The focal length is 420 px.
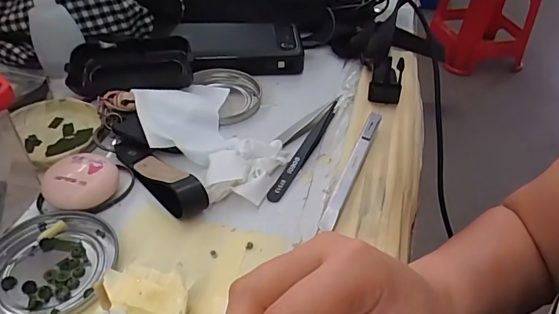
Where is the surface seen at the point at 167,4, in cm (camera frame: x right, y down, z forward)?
(-12.3, -16.8, 47.5)

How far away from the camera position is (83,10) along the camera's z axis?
1.373 feet

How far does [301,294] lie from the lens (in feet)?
0.50

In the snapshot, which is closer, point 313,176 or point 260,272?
point 260,272

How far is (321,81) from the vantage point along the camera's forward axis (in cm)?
44.6

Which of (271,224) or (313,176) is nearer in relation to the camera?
(271,224)

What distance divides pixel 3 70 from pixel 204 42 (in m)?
0.19

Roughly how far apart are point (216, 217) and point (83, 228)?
8.9 cm

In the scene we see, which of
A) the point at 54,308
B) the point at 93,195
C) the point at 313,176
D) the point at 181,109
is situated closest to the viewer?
the point at 54,308

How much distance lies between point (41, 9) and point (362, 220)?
1.102 ft

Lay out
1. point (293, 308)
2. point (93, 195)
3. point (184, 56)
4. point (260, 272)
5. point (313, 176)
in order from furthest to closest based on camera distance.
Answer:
point (184, 56)
point (313, 176)
point (93, 195)
point (260, 272)
point (293, 308)

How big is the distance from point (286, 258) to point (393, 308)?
0.159ft

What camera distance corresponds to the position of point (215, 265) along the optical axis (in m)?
0.27

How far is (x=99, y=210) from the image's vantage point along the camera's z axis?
0.993 feet

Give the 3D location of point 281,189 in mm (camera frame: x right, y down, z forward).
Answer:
(2, 25, 321)

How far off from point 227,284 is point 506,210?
0.824 feet

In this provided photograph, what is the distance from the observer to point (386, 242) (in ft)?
0.95

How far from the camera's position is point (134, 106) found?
0.36 metres

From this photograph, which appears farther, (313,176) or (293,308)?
(313,176)

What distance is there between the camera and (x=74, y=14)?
41.8 cm

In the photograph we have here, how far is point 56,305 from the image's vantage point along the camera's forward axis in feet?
0.83

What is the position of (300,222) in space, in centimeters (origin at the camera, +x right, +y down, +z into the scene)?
(1.5, 4.7, 30.1)

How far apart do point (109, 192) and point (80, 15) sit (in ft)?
0.69
